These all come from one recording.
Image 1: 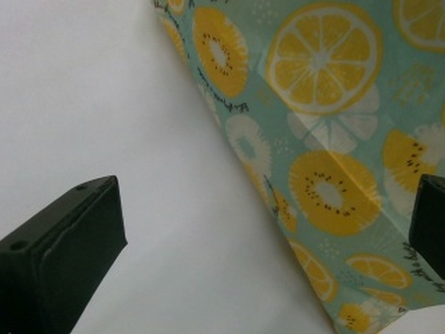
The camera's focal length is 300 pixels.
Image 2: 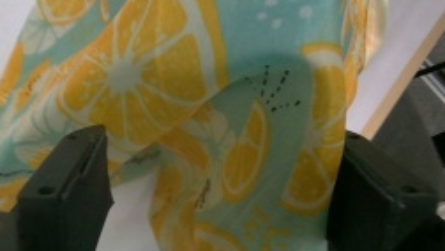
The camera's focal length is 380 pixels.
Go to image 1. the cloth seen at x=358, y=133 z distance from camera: 13.4 centimeters
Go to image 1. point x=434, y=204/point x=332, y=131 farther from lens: Point x=332, y=131
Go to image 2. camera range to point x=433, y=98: 148.4 centimeters
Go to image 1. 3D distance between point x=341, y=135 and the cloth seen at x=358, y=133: 0.7 centimeters
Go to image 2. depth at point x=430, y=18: 48.4 centimeters
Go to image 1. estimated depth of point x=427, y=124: 11.8 centimeters
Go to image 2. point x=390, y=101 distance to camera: 43.8 centimeters
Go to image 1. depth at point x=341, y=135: 13.7 centimeters
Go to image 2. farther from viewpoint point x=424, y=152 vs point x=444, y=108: Point x=444, y=108
